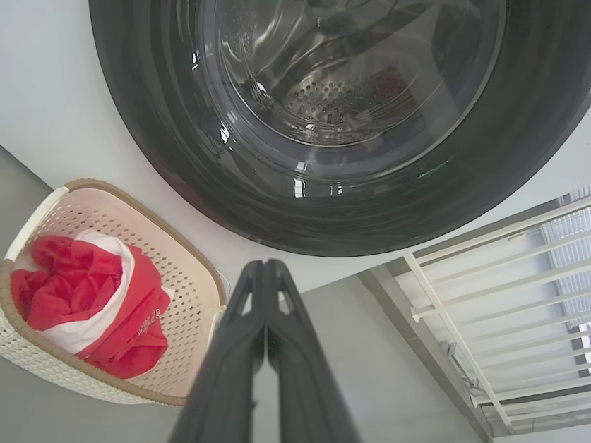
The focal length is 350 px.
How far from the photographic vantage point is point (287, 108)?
42.6cm

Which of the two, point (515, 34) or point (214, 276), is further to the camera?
point (214, 276)

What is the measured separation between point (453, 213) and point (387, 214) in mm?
71

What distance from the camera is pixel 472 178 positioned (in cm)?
38.2

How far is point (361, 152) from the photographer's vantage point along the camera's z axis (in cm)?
43.8

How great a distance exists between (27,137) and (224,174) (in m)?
0.28

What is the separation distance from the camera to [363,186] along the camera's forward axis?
0.43 meters

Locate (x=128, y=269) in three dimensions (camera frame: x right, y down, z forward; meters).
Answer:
(-0.171, 0.050, 0.343)

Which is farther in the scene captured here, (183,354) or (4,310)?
(183,354)

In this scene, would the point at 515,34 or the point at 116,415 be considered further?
the point at 116,415

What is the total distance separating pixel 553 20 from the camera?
0.30m

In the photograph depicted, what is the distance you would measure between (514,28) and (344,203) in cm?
23.8

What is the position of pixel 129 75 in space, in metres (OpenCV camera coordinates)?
(-0.170, -0.150, 0.336)

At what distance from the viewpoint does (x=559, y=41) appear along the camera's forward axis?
0.991ft

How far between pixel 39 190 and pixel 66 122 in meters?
0.15

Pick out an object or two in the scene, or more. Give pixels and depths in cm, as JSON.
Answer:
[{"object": "basket", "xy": [25, 350], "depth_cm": 29.5}, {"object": "washing machine", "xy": [46, 108], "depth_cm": 39.5}, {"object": "red clothes", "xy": [88, 298], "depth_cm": 34.0}]

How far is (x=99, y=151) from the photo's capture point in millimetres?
429

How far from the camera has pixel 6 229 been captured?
1.397 feet
